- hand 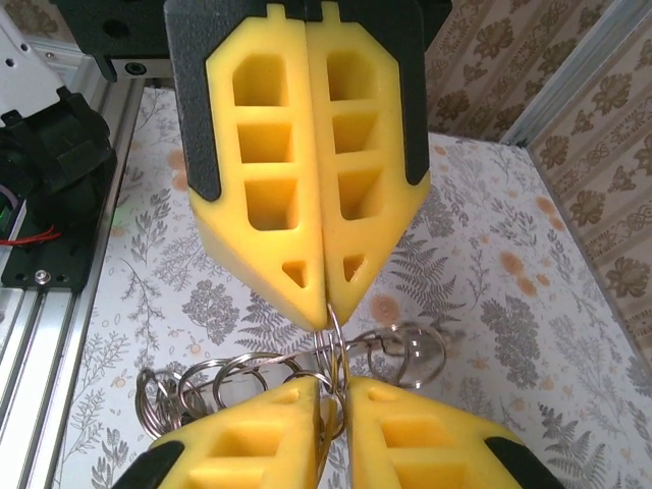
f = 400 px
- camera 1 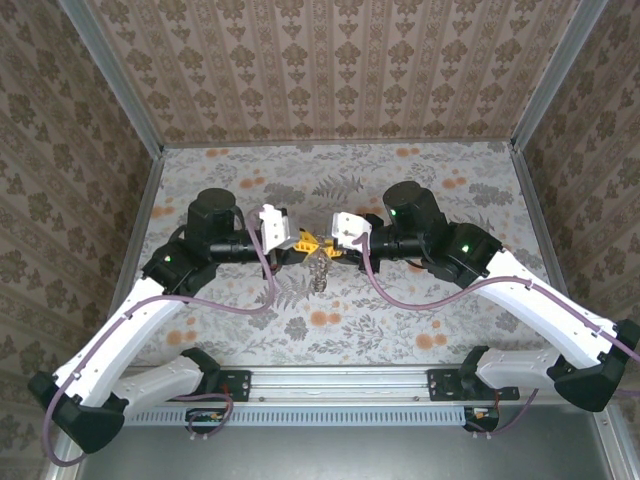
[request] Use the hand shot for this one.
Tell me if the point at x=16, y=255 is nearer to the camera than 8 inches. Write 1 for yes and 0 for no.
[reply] 0
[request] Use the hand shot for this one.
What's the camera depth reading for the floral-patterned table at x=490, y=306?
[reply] 21.3 inches
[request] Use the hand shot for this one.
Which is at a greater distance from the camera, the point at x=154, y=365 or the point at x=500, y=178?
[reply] The point at x=500, y=178
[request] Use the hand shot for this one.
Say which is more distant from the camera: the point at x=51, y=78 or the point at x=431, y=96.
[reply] The point at x=431, y=96
